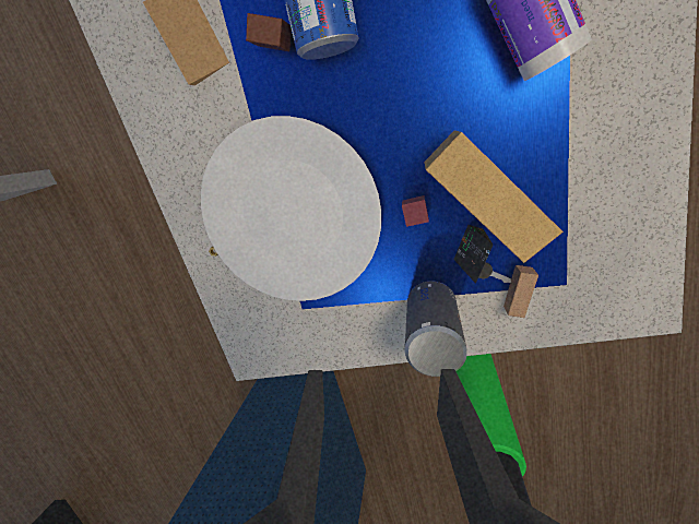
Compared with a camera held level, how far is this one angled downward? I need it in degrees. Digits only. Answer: 66
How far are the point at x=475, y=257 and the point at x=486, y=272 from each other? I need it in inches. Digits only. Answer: 2
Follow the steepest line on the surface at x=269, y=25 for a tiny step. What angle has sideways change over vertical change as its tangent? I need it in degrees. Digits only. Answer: 90
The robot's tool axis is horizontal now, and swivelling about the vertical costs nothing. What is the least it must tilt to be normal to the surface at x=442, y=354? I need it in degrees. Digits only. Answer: 90
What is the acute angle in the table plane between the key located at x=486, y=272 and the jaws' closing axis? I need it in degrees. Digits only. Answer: 31
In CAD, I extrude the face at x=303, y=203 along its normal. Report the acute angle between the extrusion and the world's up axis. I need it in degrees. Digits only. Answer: 0
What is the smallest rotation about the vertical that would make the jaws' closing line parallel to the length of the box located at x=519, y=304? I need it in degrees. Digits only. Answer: 84
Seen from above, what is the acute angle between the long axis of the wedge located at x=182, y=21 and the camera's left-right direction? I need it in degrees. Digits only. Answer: 64
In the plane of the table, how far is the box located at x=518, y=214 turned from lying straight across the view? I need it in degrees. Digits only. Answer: 41
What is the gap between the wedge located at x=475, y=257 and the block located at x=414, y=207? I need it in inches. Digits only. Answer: 2
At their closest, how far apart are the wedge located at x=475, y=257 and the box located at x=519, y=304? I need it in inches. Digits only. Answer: 2
